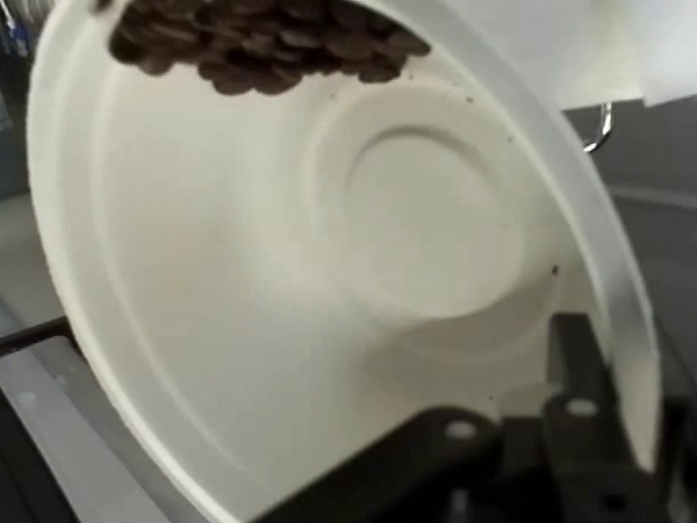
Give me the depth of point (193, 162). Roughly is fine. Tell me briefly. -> Judging by eye, point (193, 162) is 23 cm from the camera.
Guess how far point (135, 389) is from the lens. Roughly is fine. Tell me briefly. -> Measured from the camera, point (135, 389) is 23 cm away.
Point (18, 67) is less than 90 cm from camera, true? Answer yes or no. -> No
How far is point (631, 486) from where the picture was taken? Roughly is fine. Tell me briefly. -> The camera sees point (631, 486) at a depth of 10 cm.
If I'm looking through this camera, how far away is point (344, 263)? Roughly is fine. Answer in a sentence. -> Seen from the camera, point (344, 263) lies at a depth of 23 cm.
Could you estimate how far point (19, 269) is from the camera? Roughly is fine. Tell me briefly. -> Along the camera's viewing axis, point (19, 269) is 152 cm out.
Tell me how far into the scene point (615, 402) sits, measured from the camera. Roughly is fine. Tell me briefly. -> The z-distance from the camera to point (615, 402) is 13 cm.
